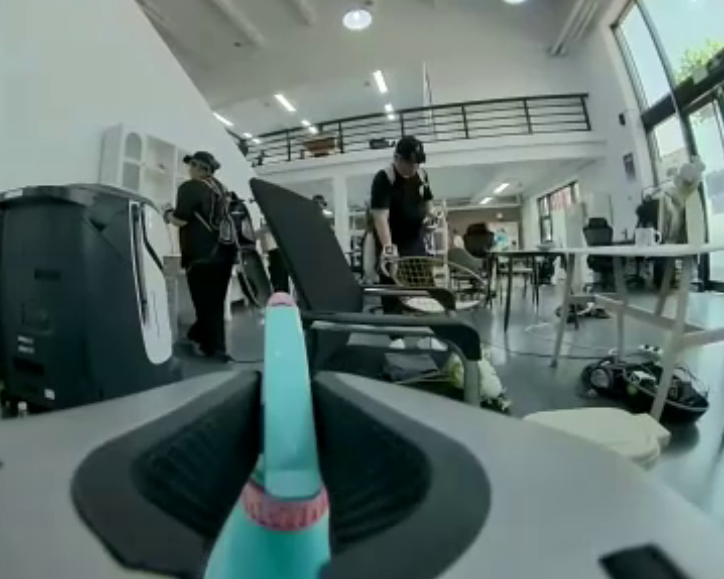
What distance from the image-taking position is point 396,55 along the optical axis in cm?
509.9

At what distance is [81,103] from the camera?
1439 mm

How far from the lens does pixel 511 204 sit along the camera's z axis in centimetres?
678.3

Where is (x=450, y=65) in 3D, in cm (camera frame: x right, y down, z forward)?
(197.5, -432.1, 510.8)

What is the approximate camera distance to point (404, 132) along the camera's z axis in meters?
5.587

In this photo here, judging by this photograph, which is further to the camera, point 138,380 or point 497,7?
point 497,7

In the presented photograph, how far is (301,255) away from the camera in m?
0.716

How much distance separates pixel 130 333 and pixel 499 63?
6.956 metres

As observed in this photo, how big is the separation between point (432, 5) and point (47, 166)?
6851mm

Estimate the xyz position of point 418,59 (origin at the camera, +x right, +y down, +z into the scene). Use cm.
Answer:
(131.8, -443.5, 504.1)

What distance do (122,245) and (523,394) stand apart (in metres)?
2.065

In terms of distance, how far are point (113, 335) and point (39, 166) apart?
5.112 ft

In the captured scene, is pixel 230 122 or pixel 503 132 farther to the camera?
pixel 230 122

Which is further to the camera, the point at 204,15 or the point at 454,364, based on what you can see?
the point at 204,15

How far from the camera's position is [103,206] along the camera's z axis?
853 millimetres

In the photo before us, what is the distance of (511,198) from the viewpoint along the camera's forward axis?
6.762 m

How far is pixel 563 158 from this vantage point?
4.817m
